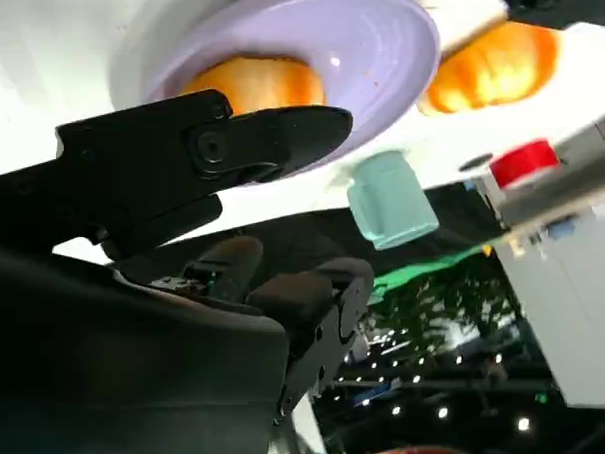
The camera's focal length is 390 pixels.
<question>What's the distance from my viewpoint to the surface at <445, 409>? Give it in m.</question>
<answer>Approximately 4.629 meters.</answer>
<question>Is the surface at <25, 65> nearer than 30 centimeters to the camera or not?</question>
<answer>Yes.</answer>
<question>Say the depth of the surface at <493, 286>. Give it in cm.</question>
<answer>Approximately 380.7 centimeters.</answer>
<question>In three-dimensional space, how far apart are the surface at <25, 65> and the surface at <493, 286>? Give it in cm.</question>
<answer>Approximately 418.8 centimeters.</answer>
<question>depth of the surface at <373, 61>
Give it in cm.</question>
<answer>Approximately 25.9 centimeters.</answer>
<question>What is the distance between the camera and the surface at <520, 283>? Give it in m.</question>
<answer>Approximately 2.343 meters.</answer>
